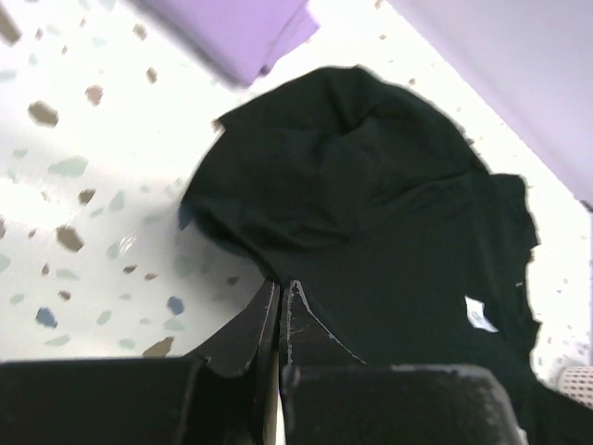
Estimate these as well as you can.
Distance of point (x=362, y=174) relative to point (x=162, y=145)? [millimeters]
187 mm
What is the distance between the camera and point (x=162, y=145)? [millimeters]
303 mm
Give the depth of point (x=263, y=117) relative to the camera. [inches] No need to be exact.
14 in
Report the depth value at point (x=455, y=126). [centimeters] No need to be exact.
51 cm
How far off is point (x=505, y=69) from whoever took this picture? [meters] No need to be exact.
0.58 m
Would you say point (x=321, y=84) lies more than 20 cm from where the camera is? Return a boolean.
true
